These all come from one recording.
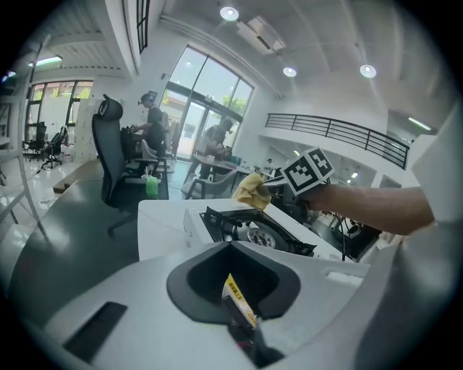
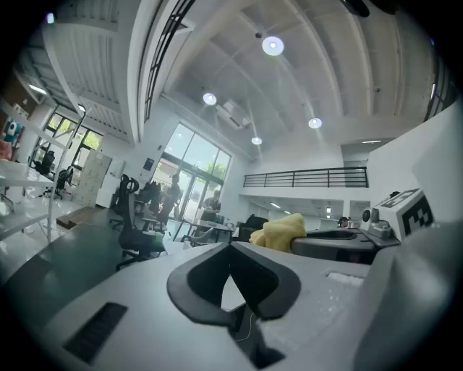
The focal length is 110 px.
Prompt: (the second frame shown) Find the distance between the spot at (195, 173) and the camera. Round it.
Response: 5.0 metres.

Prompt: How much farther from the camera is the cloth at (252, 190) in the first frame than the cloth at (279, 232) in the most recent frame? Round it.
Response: 0.2 metres.

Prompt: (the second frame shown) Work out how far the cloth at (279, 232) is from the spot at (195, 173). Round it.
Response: 5.2 metres.

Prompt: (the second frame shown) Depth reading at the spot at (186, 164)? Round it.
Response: 4.8 metres.

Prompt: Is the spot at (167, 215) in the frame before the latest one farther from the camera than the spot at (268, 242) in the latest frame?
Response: Yep.

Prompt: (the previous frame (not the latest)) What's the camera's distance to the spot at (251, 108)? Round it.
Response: 4.2 metres.

